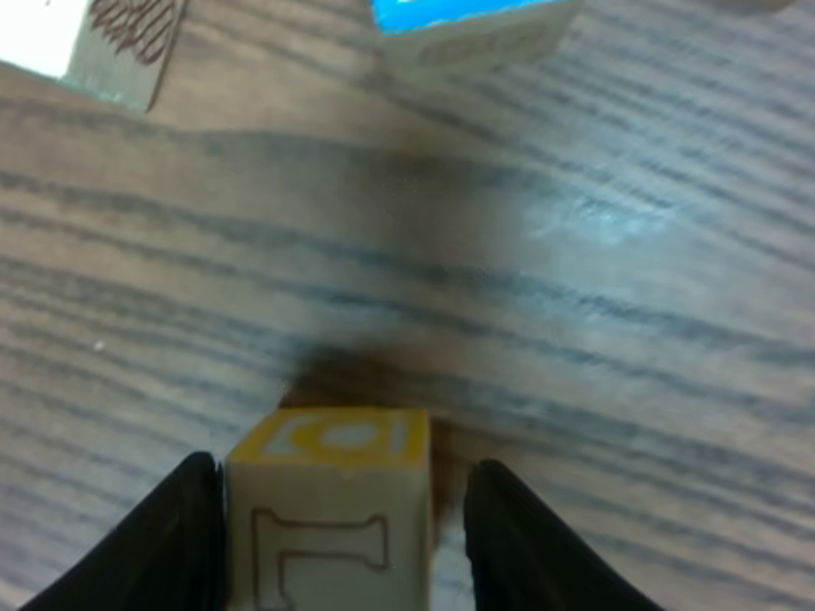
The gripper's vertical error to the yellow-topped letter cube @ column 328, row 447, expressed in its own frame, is 0.7 centimetres up.
